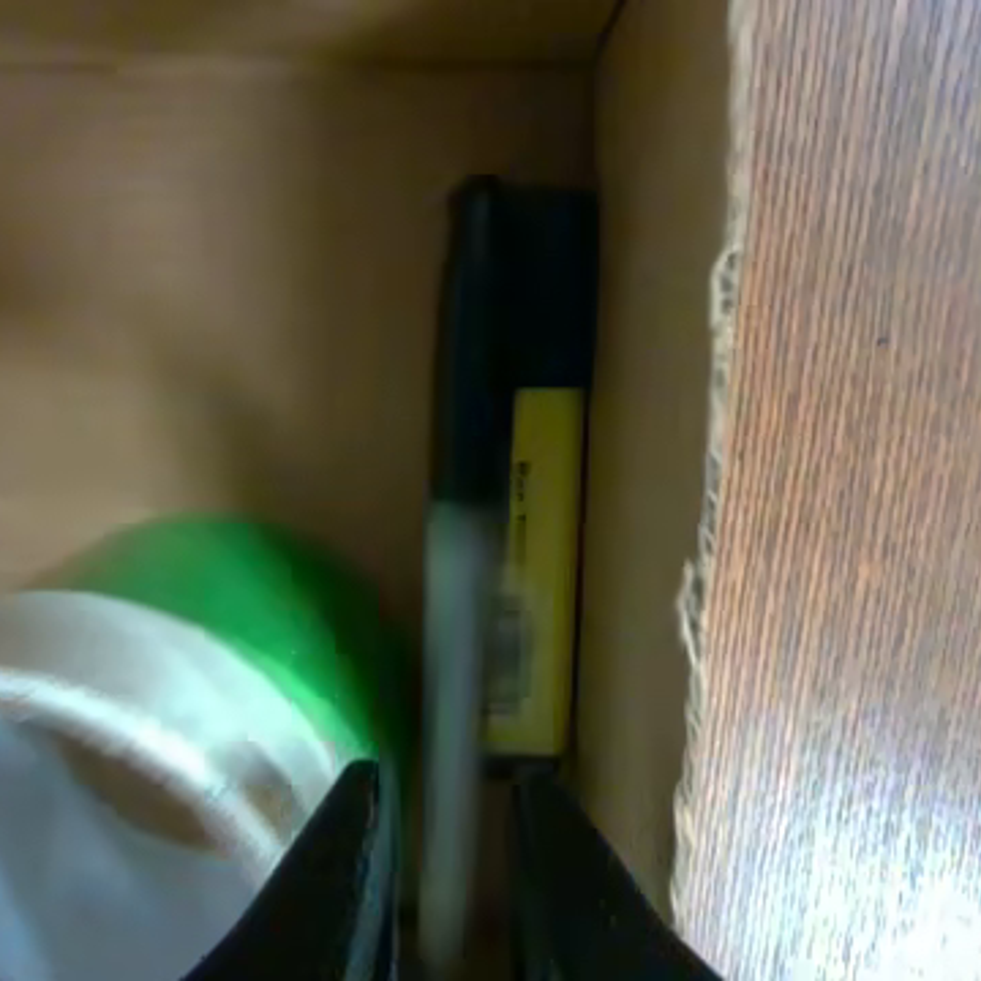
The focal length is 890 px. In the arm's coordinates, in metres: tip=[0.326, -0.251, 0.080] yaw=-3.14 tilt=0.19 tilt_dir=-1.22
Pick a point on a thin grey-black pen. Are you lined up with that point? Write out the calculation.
Thin grey-black pen: at (461, 549)
Where the gripper would land: (488, 574)
Gap right in the image ≈ -0.005 m
Gap up in the image ≈ 0.004 m
Image right, in the arm's axes = (cos(yaw), sin(yaw)) = (cos(-3.14), sin(-3.14)) = (-1.000, -0.002)
Image up, in the arm's axes = (-sin(yaw), cos(yaw)) = (0.002, -1.000)
Move = gap right × image right + gap up × image up = -0.005 × (-1.000, -0.002) + 0.004 × (0.002, -1.000) = (0.005, -0.004) m
Target = tip + move = (0.326, -0.251) + (0.005, -0.004) = (0.331, -0.255) m
Length of the move = √(0.005² + (-0.004)²) = 0.006 m
Lined up (within 0.02 m)? 0.006 < 0.02, so yes
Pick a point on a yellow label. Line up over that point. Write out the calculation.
Yellow label: at (540, 549)
Where the gripper would land: (488, 574)
Gap right in the image ≈ 0.009 m
Gap up in the image ≈ 0.005 m
Image right, in the arm's axes = (cos(yaw), sin(yaw)) = (cos(-3.14), sin(-3.14)) = (-1.000, -0.002)
Image up, in the arm's axes = (-sin(yaw), cos(yaw)) = (0.002, -1.000)
Move = gap right × image right + gap up × image up = 0.009 × (-1.000, -0.002) + 0.005 × (0.002, -1.000) = (-0.009, -0.005) m
Target = tip + move = (0.326, -0.251) + (-0.009, -0.005) = (0.317, -0.256) m
Length of the move = √((-0.009)² + (-0.005)²) = 0.010 m
Lined up already (within 0.02 m)? 0.010 < 0.02, so yes
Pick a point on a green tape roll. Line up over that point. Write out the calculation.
Green tape roll: at (262, 614)
Where the gripper would land: (488, 574)
Gap right in the image ≈ -0.037 m
Gap up in the image ≈ -0.002 m
Image right, in the arm's axes = (cos(yaw), sin(yaw)) = (cos(-3.14), sin(-3.14)) = (-1.000, -0.002)
Image up, in the arm's axes = (-sin(yaw), cos(yaw)) = (0.002, -1.000)
Move = gap right × image right + gap up × image up = -0.037 × (-1.000, -0.002) + (-0.002) × (0.002, -1.000) = (0.037, 0.002) m
Target = tip + move = (0.326, -0.251) + (0.037, 0.002) = (0.363, -0.249) m
Length of the move = √(0.037² + 0.002²) = 0.037 m
Lined up already (within 0.02 m)? 0.037 ≥ 0.02, so no
